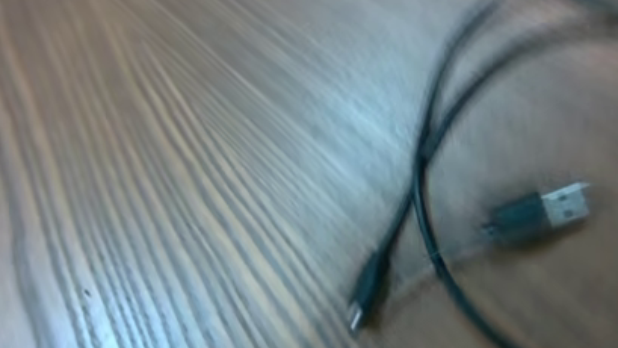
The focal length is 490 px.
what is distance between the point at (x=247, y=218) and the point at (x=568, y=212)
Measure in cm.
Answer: 12.0 centimeters
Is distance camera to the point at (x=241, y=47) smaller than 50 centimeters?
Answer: Yep
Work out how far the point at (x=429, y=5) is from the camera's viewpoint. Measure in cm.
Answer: 22.0 centimeters
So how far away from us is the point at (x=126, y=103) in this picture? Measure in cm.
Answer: 26.2 centimeters
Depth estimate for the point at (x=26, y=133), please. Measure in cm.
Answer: 28.2 centimeters
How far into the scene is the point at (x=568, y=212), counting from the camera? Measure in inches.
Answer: 6.5 inches
